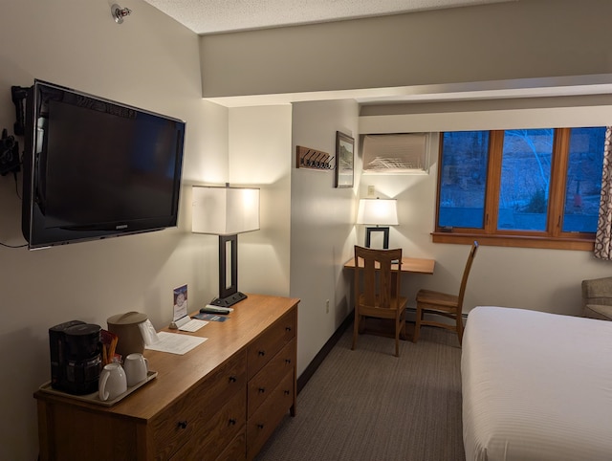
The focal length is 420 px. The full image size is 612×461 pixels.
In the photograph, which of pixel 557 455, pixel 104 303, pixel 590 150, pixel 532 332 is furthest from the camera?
pixel 590 150

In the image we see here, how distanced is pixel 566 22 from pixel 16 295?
259 centimetres

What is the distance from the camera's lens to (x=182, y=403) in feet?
5.12

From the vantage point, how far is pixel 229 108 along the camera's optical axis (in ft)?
9.28

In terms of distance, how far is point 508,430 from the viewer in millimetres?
1675

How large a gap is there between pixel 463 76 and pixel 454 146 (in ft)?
8.57

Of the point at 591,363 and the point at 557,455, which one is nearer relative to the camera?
the point at 557,455

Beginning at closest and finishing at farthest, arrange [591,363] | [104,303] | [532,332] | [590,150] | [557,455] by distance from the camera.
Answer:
[557,455], [104,303], [591,363], [532,332], [590,150]

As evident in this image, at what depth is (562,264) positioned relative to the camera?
4246 mm

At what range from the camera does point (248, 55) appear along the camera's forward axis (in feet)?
8.02

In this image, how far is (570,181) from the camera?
4.24 metres

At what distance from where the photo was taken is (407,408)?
296 centimetres

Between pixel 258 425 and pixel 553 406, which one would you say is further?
pixel 258 425

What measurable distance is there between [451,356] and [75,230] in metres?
3.40

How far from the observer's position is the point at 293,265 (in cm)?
290

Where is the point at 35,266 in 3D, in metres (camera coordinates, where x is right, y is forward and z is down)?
(-1.01, 1.57, 0.13)

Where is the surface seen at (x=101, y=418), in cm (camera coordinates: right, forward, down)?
(-70, 143, 64)

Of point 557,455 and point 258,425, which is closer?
point 557,455

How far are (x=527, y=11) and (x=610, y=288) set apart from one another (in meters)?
3.09

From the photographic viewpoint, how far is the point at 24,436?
62.2 inches

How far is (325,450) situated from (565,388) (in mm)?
1330

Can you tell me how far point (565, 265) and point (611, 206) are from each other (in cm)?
69

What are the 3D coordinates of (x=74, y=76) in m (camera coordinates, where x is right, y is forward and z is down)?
(-0.93, 1.69, -0.62)
